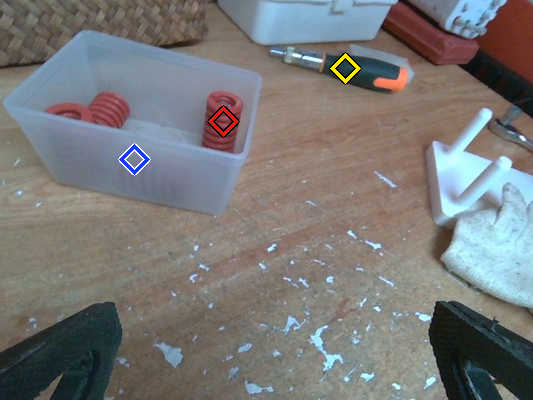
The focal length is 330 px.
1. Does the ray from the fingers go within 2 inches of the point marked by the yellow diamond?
nope
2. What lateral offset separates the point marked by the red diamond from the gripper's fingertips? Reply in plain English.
From here, 1.6 inches to the left.
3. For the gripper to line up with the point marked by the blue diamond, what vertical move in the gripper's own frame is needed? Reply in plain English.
Move 0.3 inches up.
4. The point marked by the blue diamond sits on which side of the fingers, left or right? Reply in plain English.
Left, judging by the image.
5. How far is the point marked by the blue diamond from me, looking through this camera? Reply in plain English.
8.2 inches, roughly.
